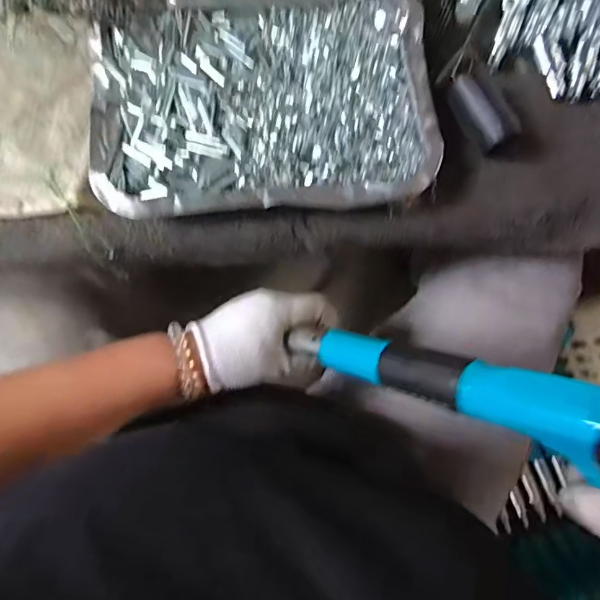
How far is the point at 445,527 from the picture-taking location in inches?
10.36

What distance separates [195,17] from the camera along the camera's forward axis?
0.35 metres

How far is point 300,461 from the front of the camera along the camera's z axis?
31.9 cm

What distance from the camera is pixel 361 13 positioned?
36.0 centimetres

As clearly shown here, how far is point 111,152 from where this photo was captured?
33.3 centimetres

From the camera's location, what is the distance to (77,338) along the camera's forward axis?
45.7 centimetres

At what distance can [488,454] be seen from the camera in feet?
1.41

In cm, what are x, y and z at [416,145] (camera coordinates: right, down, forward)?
(8.8, -11.7, 34.0)

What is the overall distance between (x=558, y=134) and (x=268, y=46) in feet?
0.81

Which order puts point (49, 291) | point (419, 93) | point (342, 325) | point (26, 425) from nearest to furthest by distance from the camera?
1. point (26, 425)
2. point (419, 93)
3. point (49, 291)
4. point (342, 325)

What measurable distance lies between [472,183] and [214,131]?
0.20 meters

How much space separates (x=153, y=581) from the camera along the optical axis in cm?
18.7

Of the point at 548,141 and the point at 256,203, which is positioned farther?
the point at 548,141

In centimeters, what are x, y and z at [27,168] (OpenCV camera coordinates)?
(-20.6, -10.0, 35.1)

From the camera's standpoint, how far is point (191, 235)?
346 mm

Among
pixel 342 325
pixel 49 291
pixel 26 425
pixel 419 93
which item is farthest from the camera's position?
pixel 342 325

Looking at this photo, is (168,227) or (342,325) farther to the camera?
(342,325)

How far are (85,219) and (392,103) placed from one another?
249 mm

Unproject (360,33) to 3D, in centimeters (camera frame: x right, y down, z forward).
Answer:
(4.9, -21.4, 36.0)

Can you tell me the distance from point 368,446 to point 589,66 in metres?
0.37

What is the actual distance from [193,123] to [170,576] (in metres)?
0.29

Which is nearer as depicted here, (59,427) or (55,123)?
(59,427)

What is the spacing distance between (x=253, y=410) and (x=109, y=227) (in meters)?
0.19
